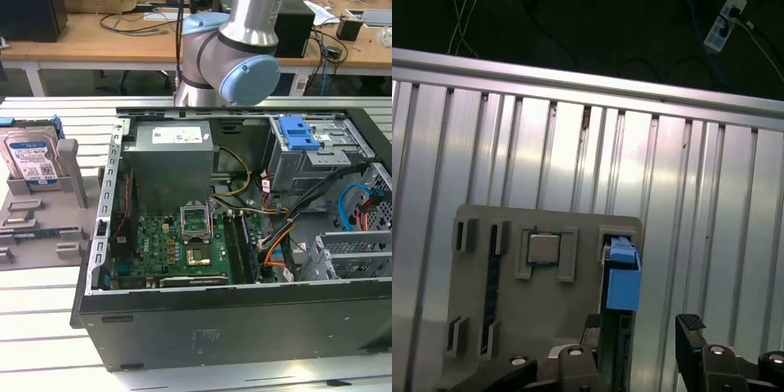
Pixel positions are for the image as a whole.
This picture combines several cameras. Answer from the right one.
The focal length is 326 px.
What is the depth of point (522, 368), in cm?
10.4
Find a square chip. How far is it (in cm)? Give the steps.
Pixel: (543, 246)
Opposite edges: (542, 264), (544, 232)
Span in the image = √((544 - 542)² + (264 - 232)²) = 32 px
Actual span ≈ 3.5 cm
Distance = focal length × actual span / span in the image = 326 × 3.5 / 32 = 35.7 cm
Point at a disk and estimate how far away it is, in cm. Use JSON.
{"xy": [623, 281], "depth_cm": 21.3}
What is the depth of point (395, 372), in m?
0.358
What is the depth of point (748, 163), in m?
0.383
